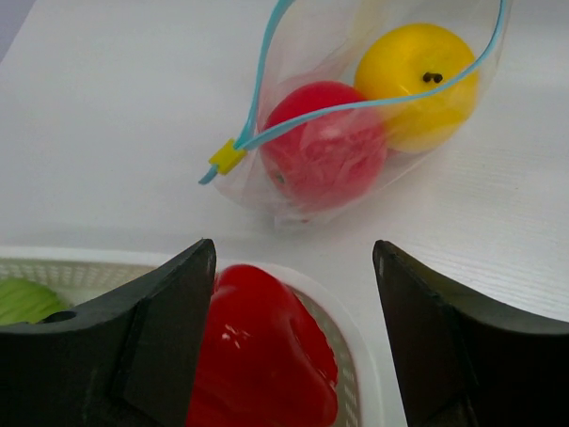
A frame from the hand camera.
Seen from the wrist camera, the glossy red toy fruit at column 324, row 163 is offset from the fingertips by 14 millimetres to the right.
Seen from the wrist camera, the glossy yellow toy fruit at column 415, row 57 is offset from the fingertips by 71 millimetres to the right.
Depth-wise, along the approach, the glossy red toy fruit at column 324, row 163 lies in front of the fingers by 68 millimetres.
